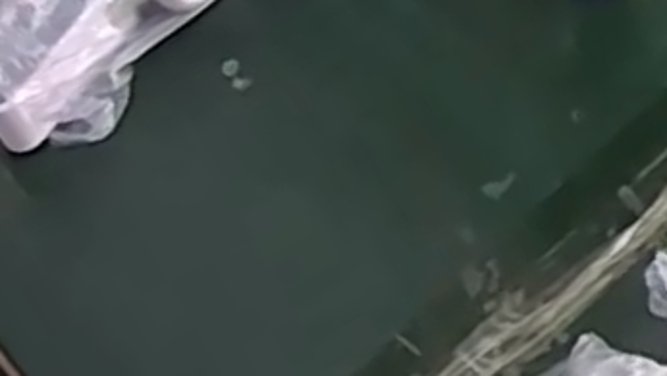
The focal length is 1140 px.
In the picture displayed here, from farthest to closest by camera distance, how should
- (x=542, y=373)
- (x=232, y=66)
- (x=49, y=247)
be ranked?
(x=232, y=66), (x=49, y=247), (x=542, y=373)

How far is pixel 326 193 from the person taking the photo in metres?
0.58

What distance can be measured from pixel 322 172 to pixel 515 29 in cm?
13.3

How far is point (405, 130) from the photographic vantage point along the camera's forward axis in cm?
59.8

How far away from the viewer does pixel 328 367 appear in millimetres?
528

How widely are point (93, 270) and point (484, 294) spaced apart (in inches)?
7.31

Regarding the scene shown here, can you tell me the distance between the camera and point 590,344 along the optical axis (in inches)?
20.04

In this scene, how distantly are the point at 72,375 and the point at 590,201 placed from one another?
0.846ft

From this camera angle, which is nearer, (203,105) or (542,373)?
(542,373)

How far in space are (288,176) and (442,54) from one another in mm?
109

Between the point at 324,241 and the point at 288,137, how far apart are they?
6.7 cm

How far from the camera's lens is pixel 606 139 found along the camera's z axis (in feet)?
1.90

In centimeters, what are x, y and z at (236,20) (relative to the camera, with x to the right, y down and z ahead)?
(-5.4, -9.3, 64.2)

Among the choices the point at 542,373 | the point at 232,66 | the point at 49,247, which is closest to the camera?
the point at 542,373

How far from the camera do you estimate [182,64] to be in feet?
2.06

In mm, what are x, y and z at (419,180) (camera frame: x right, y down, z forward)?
(44, -4, 581)

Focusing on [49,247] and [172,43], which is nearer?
[49,247]

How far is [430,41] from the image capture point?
0.62 meters

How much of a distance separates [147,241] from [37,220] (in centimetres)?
5.4

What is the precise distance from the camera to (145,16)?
0.63 meters

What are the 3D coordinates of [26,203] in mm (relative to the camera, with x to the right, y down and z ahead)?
(-149, 7, 577)

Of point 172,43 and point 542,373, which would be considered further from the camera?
point 172,43

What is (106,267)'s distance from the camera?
1.833ft
